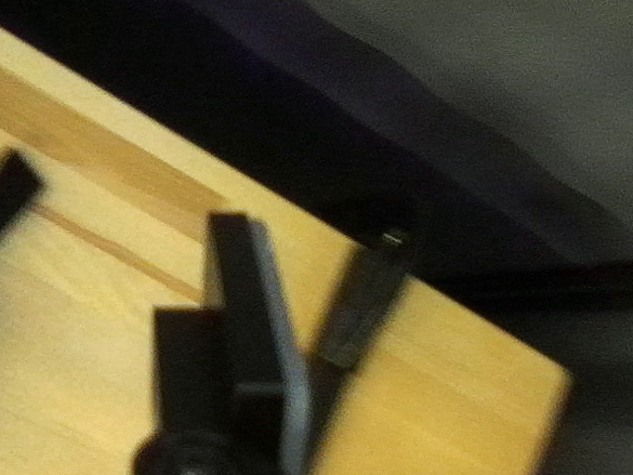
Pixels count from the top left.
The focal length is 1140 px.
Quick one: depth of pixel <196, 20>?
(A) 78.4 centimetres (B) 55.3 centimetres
A
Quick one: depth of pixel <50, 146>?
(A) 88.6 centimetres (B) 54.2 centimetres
B
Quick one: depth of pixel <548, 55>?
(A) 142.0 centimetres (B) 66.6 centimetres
B
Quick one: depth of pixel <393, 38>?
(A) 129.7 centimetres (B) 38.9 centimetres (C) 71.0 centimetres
C
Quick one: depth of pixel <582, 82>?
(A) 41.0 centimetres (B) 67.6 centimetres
B
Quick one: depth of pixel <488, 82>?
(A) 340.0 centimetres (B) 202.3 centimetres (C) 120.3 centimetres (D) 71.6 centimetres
D
